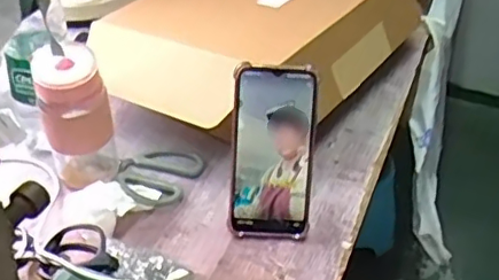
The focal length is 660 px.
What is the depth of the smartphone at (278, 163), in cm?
63.7
